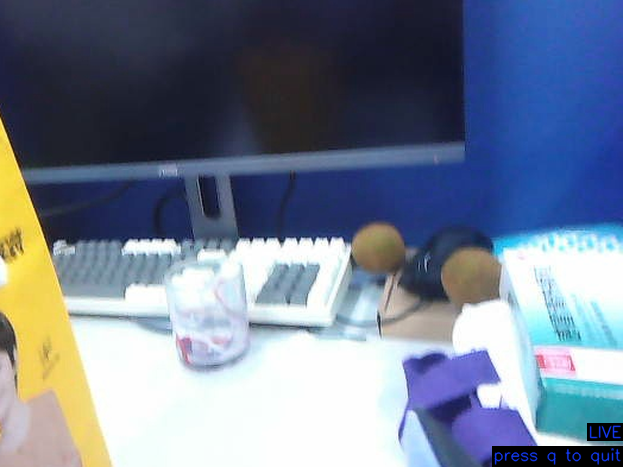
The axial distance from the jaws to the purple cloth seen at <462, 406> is 0.179 meters.
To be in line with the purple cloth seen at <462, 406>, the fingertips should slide 0.146 meters right.
